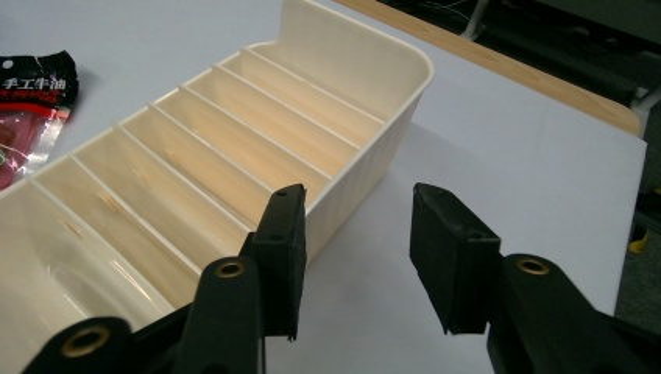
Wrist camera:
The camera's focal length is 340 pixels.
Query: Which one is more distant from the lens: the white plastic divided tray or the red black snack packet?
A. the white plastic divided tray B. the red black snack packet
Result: B
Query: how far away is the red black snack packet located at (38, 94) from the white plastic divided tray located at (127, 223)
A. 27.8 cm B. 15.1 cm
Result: B
